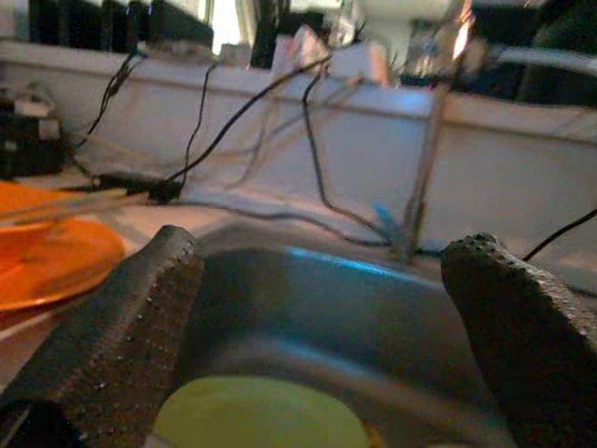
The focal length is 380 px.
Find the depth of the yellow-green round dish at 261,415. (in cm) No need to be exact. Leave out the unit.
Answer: 44
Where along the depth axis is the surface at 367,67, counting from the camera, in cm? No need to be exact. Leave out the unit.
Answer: 52
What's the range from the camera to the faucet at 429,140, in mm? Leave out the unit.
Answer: 500
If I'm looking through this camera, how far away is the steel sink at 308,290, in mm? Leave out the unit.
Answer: 548
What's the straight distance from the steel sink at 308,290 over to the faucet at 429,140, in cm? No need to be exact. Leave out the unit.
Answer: 27
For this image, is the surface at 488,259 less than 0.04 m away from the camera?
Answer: No.
